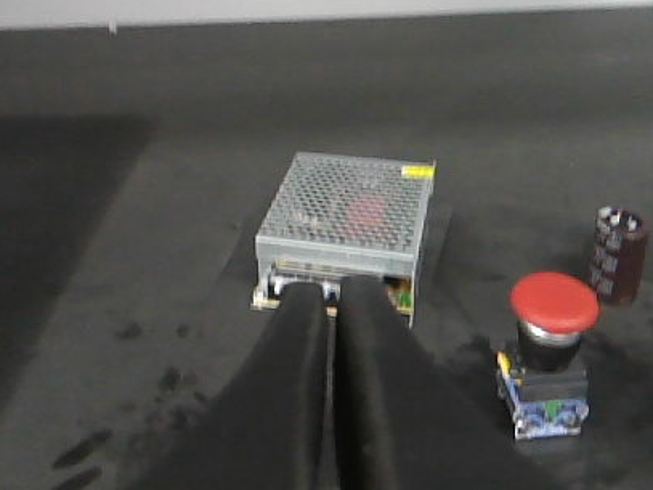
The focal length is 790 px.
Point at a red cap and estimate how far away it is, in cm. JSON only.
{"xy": [559, 304], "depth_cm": 36.4}
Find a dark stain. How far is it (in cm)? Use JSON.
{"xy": [77, 482], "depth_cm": 37.3}
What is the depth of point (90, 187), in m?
0.61
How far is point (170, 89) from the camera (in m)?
0.76
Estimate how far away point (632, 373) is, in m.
0.43
